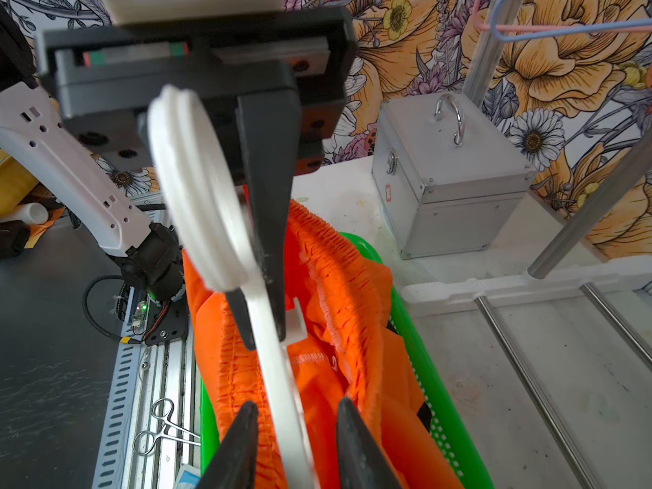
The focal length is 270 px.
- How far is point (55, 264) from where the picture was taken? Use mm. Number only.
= 533
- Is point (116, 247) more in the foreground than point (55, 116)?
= no
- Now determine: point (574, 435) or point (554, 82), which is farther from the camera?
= point (554, 82)
